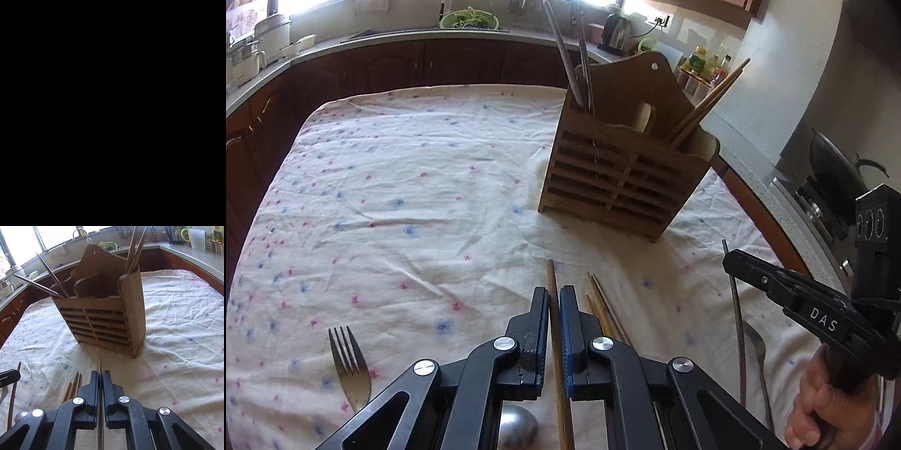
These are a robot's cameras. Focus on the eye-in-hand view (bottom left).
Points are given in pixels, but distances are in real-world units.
point-to-point distance the spot at x=11, y=330–the spot at x=71, y=288 - 44.2in
depth to the spot at x=180, y=316 - 10.8in
depth reading for the spot at x=38, y=246 - 57.1in
distance camera to the spot at x=103, y=280 - 8.2in
camera-nearest of the spot at x=71, y=288 and the spot at x=31, y=260 - the spot at x=71, y=288
